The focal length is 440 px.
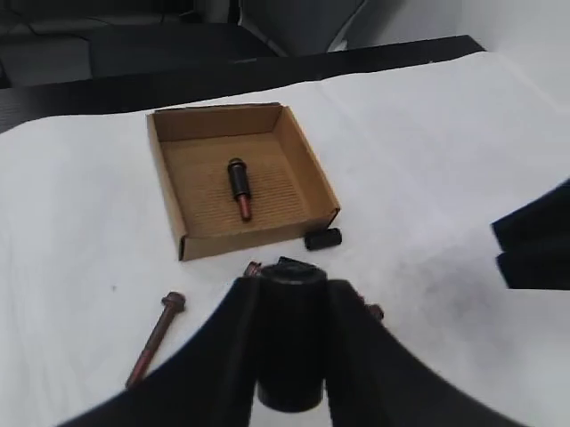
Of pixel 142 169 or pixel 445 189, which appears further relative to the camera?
pixel 445 189

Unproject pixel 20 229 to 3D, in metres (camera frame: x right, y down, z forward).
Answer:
(-0.223, 0.029, 0.372)

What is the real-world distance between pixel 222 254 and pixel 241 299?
12.15 inches

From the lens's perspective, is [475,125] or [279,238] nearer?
[279,238]

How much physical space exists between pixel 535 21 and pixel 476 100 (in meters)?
0.185

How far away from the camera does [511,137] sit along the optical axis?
2.116 ft

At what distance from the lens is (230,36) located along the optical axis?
118.6cm

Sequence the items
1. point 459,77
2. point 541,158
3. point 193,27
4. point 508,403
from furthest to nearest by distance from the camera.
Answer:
point 193,27
point 459,77
point 541,158
point 508,403

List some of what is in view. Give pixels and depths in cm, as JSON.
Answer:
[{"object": "white cloth", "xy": [81, 205], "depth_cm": 40.1}, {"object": "lone bolt", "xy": [153, 342], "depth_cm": 33.2}, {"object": "loose sleeve", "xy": [322, 238], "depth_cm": 42.8}, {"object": "cardboard box", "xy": [170, 190], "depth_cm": 38.7}, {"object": "black sleeve", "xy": [287, 357], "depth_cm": 10.3}]

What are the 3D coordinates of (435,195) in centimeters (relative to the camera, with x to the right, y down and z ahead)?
(17.9, 0.1, 52.9)

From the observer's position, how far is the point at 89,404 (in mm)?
303

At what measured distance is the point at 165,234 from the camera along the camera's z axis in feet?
1.324

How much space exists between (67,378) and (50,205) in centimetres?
15.5

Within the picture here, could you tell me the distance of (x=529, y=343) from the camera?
425 mm

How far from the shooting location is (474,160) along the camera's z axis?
59.0 centimetres

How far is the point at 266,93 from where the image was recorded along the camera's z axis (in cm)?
57.6

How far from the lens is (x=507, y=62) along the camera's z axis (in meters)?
0.785

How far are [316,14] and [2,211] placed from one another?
0.757m
